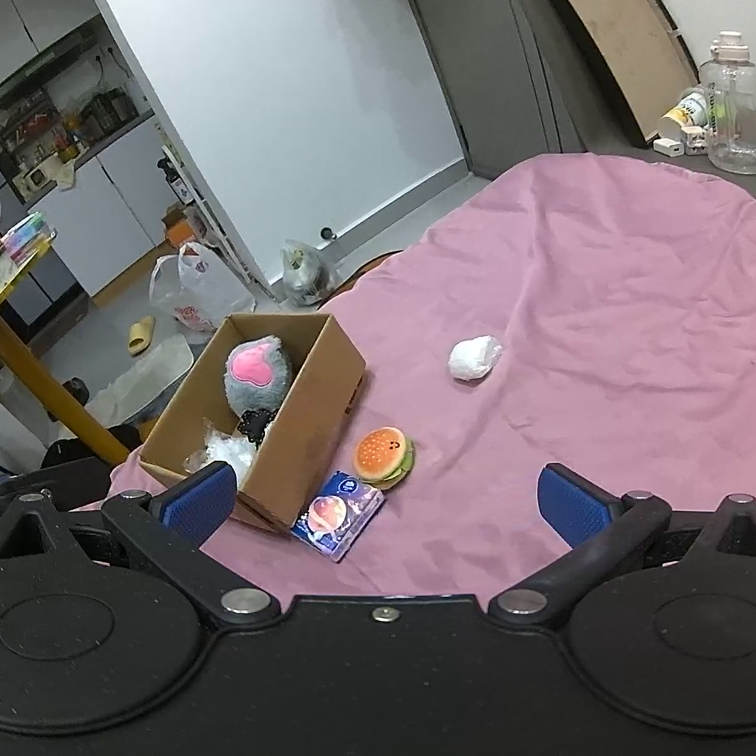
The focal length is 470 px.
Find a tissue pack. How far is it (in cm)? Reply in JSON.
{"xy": [337, 515], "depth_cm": 37.3}
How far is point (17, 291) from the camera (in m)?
2.32
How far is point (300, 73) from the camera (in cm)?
126.8
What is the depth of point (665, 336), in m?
0.38
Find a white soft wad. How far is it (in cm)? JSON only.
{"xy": [474, 357], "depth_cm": 42.3}
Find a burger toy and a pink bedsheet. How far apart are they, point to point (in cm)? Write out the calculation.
Burger toy: pixel (383, 455), depth: about 39.1 cm
Pink bedsheet: pixel (656, 315), depth: about 40.1 cm
Offset in the image plane: about 29.0 cm
Depth offset = 40.1 - 39.1 = 1.0 cm
Total distance = sqrt(offset in the image plane^2 + depth offset^2) = sqrt(29.0^2 + 1.0^2) = 29.0 cm
